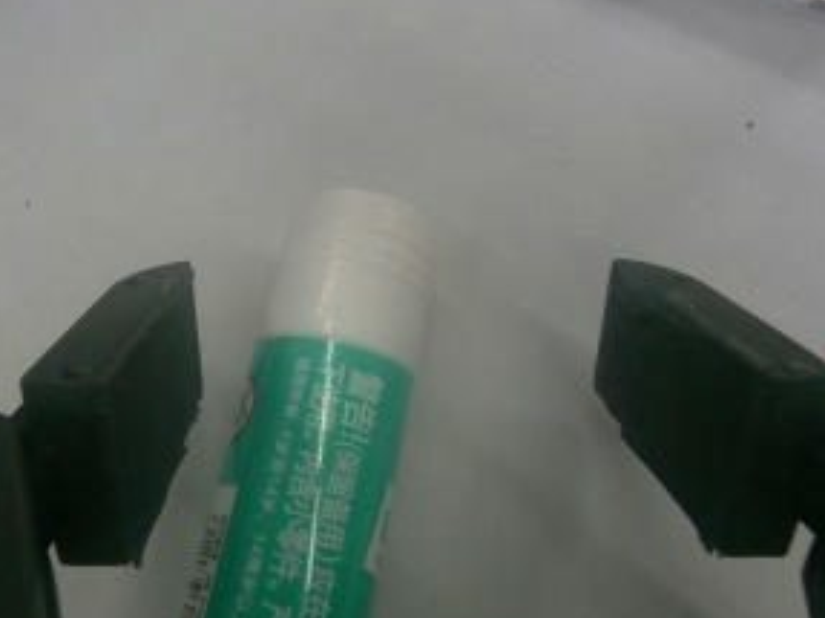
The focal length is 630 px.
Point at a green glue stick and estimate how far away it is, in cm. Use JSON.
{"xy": [291, 544], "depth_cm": 7.9}
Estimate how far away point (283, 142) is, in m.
0.134
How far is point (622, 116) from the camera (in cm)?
13.3
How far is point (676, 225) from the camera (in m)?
0.121
